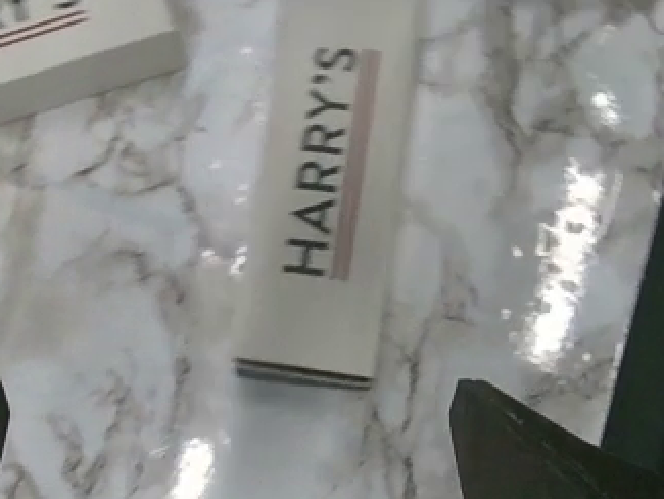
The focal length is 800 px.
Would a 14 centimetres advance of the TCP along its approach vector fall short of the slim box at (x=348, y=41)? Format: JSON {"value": true}
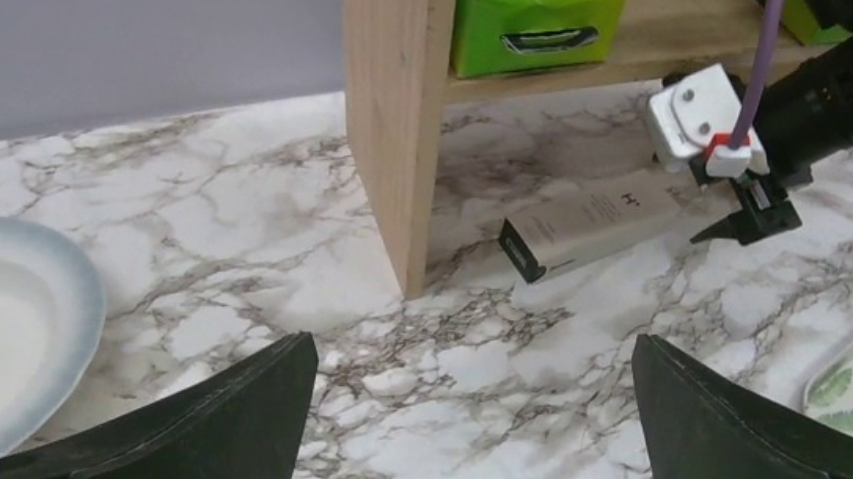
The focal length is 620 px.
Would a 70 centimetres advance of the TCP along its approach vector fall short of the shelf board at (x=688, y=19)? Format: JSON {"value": false}
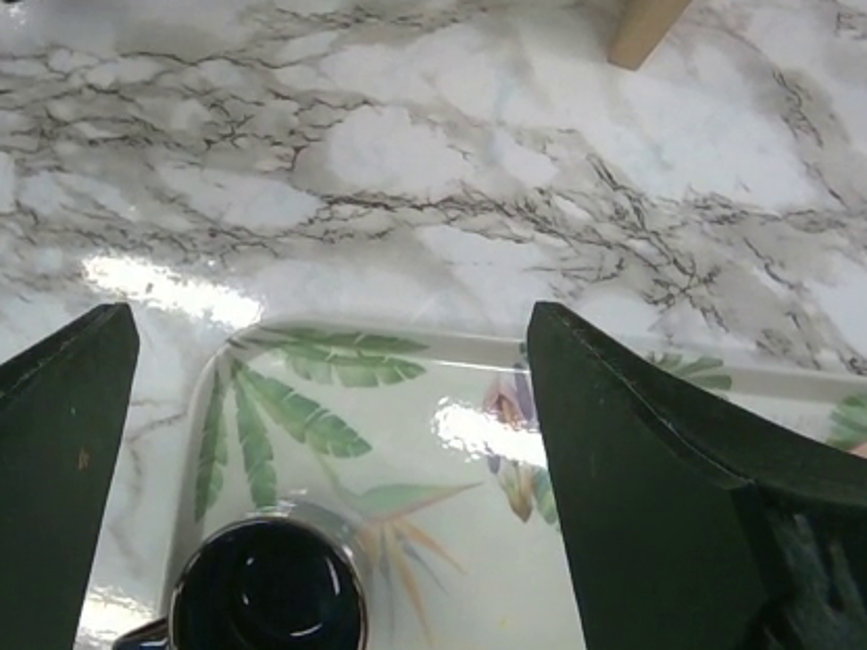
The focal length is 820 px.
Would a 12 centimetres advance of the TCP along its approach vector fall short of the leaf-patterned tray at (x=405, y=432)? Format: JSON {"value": false}
